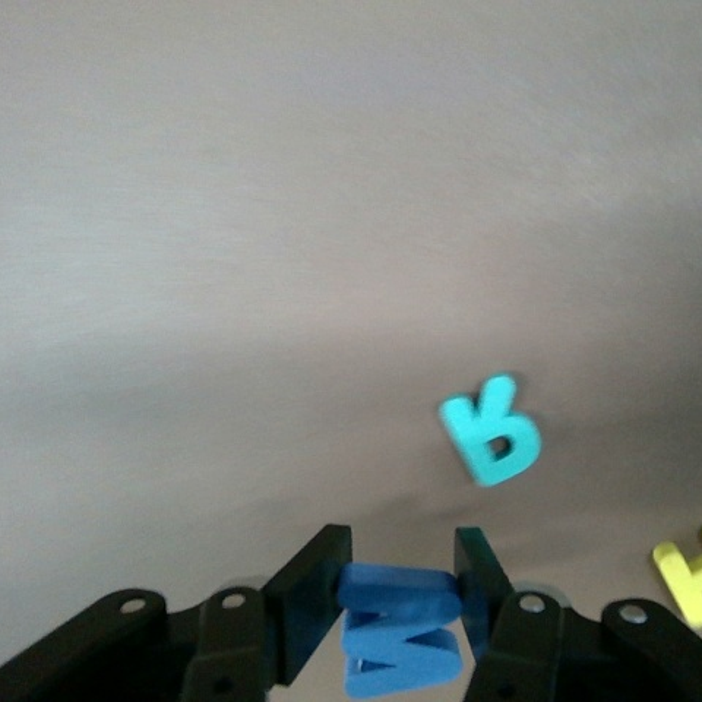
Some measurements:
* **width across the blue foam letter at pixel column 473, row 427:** 1 inch
